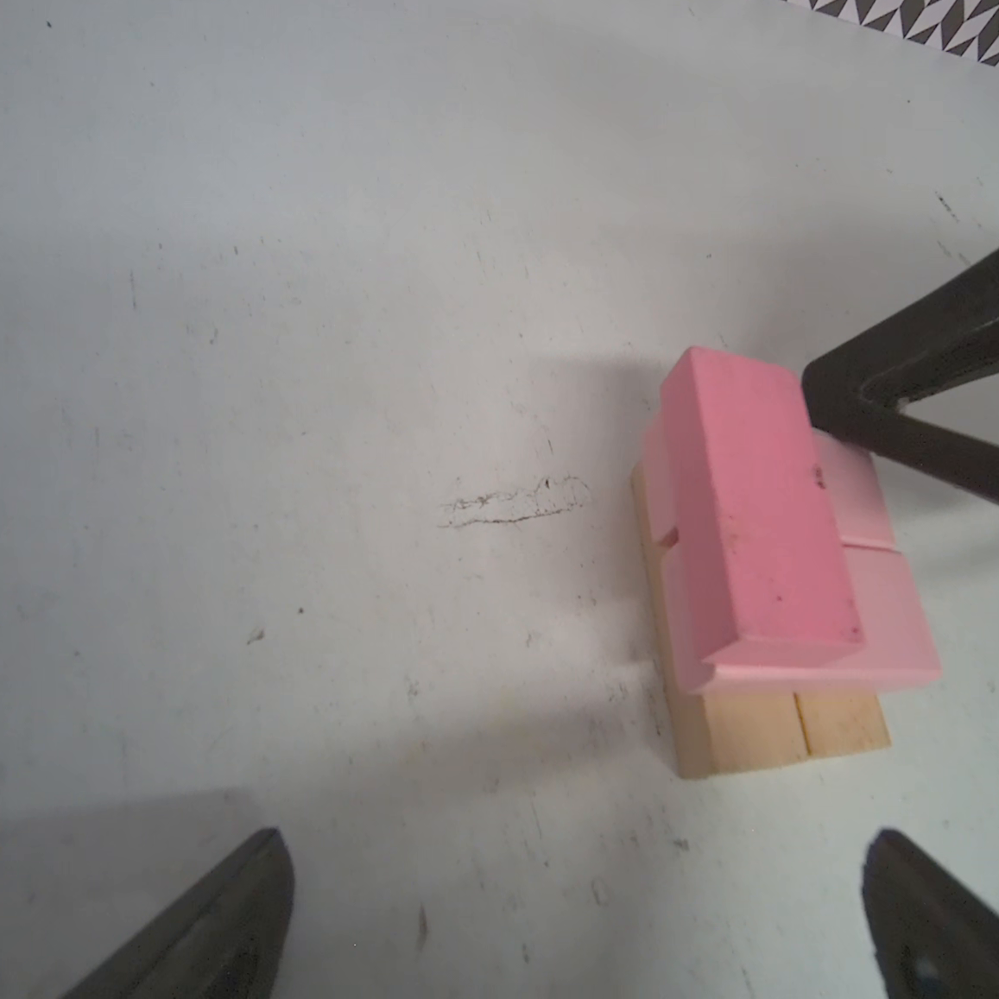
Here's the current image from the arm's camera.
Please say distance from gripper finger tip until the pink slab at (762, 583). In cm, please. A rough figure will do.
around 6 centimeters

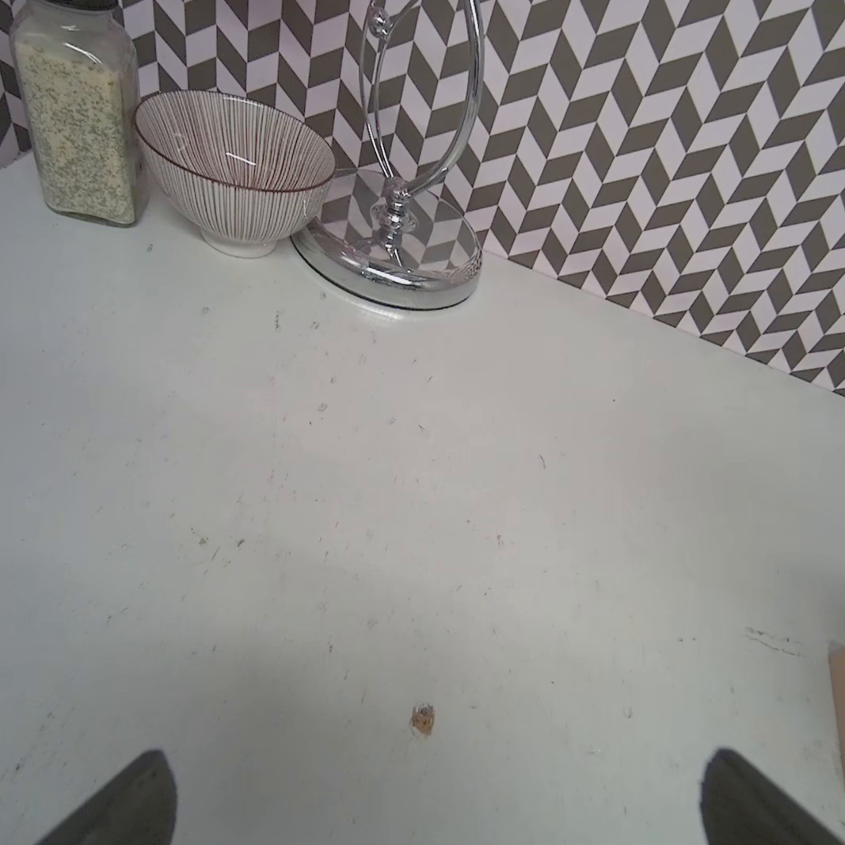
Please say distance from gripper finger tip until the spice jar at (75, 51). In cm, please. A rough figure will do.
around 35 centimeters

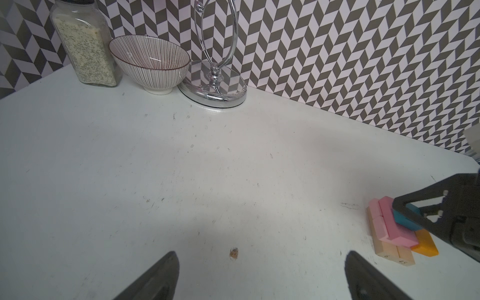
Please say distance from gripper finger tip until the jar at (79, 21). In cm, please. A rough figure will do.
around 35 centimeters

